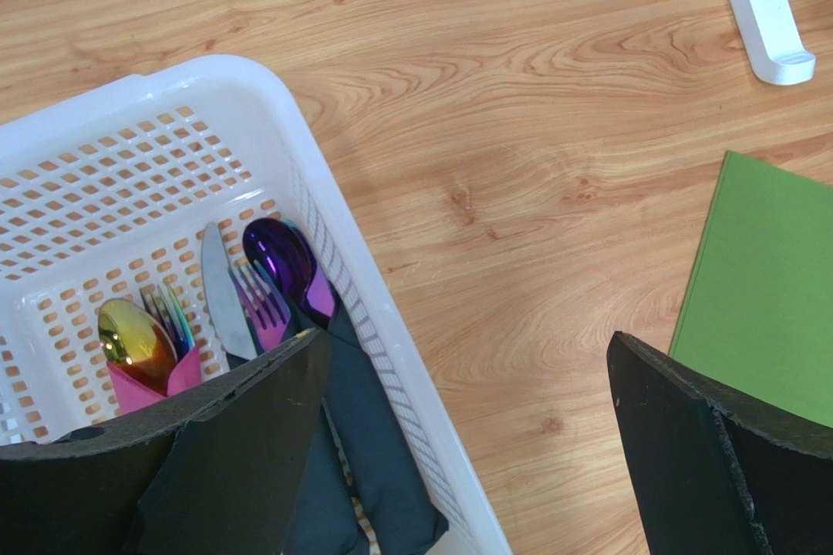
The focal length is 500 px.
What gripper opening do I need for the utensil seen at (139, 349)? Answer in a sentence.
For the utensil seen at (139, 349), the width is 5.2 cm.
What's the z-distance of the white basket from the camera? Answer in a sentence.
The white basket has a depth from the camera of 28.3 cm.
